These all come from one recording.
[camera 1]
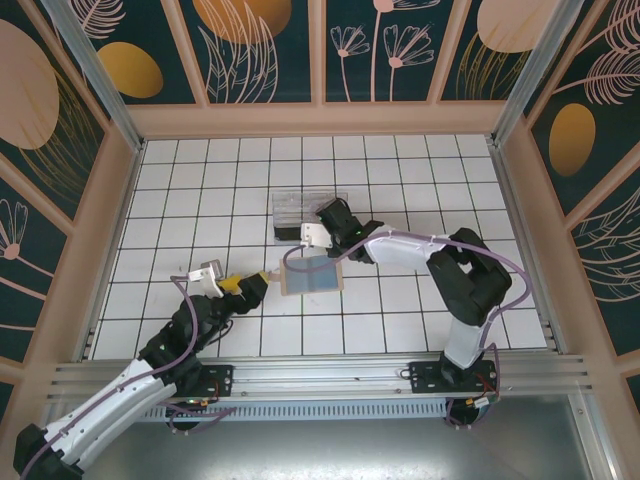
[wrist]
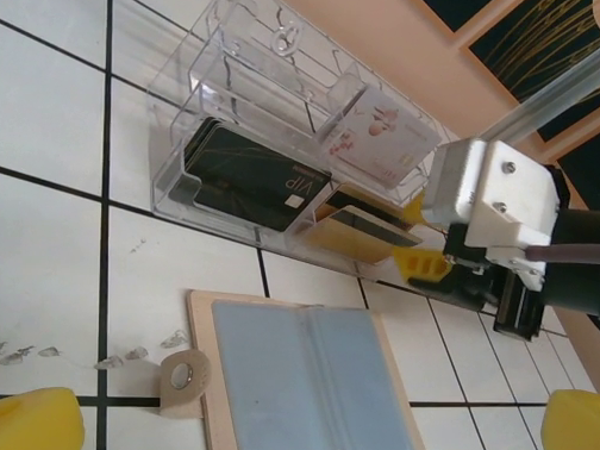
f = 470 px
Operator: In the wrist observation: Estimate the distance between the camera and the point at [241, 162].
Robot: Approx. 26.1 cm
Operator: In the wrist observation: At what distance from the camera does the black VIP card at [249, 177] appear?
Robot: Approx. 27.1 cm
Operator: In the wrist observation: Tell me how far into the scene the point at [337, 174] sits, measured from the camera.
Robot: Approx. 29.9 cm
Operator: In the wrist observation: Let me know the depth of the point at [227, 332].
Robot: Approx. 23.8 cm
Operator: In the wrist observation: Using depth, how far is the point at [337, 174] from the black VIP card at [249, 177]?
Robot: Approx. 6.0 cm
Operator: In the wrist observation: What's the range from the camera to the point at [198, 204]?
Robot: Approx. 27.1 cm
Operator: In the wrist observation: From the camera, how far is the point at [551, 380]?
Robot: Approx. 54.0 cm
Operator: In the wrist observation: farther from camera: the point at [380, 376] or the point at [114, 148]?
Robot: The point at [380, 376]
